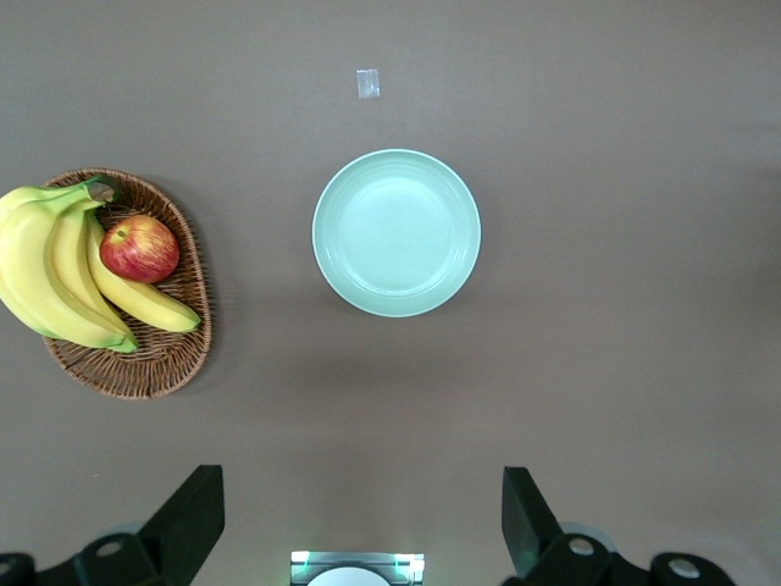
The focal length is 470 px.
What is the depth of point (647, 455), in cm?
66.4
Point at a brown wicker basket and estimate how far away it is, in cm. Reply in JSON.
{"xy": [166, 360], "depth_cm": 60.1}
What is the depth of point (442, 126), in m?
0.552
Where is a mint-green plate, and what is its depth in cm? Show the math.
Location: (397, 219)
Endpoints: (313, 233), (480, 233)
Size in pixels = 480 − 313 = 167 px
Actual size ≈ 19.7 cm
Distance from the camera = focal length × actual size / size in pixels = 470 × 19.7 / 167 = 55.4 cm
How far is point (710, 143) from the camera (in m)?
0.564
